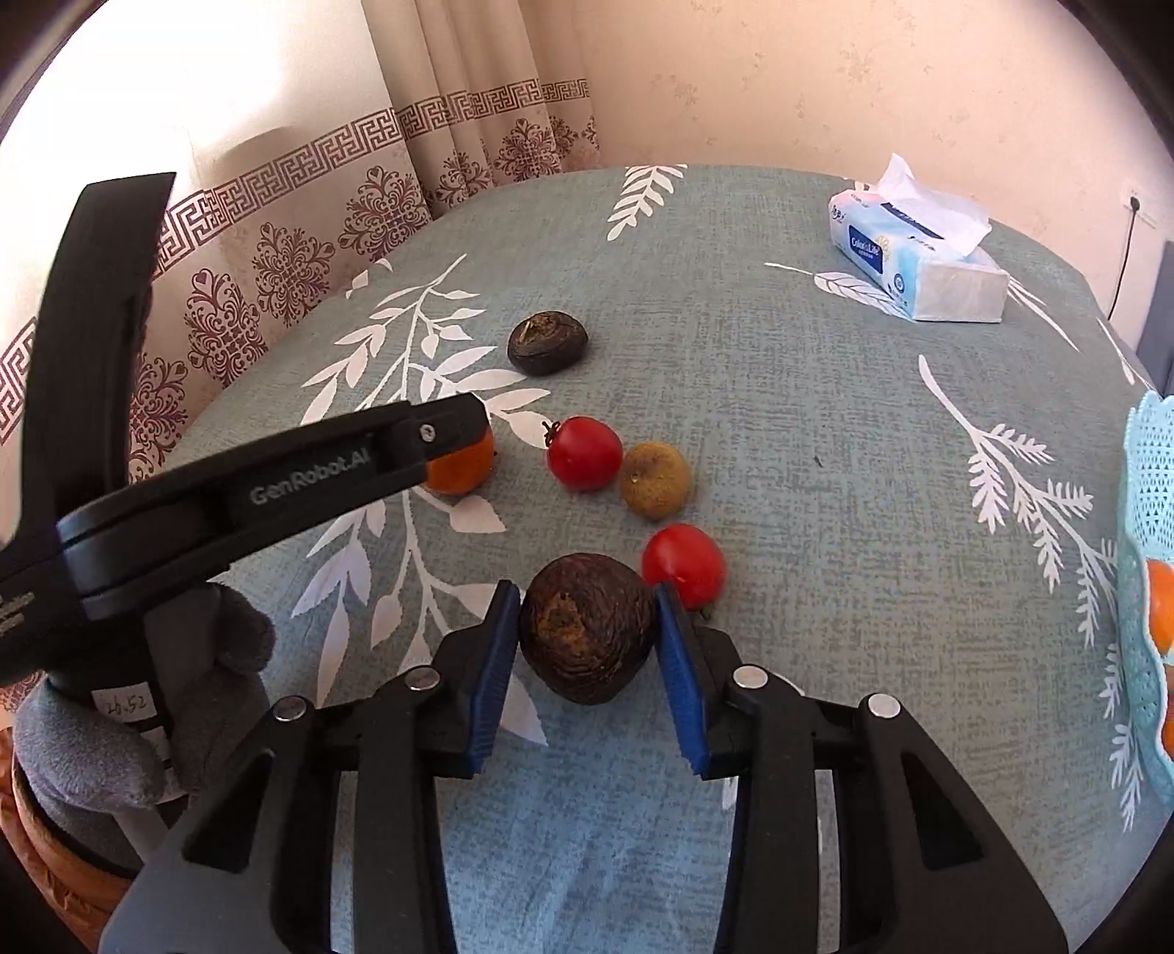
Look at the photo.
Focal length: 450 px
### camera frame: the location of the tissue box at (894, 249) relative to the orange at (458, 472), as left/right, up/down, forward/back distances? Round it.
Right by 0.24m / up by 0.14m / forward by 0.02m

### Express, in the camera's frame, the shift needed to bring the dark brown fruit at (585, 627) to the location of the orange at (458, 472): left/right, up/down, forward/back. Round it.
Left by 0.05m / up by 0.04m / forward by 0.07m

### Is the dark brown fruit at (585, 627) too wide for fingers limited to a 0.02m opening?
Yep

